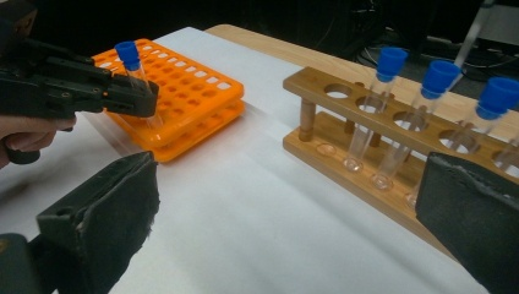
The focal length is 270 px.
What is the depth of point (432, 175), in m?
0.079
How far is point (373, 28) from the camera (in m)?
1.790
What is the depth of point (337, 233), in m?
0.218
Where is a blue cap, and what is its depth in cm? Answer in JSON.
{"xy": [443, 70], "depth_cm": 15.5}
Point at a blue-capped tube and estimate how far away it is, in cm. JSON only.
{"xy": [393, 55], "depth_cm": 17.2}
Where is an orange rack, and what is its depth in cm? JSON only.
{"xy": [201, 104], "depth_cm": 28.1}
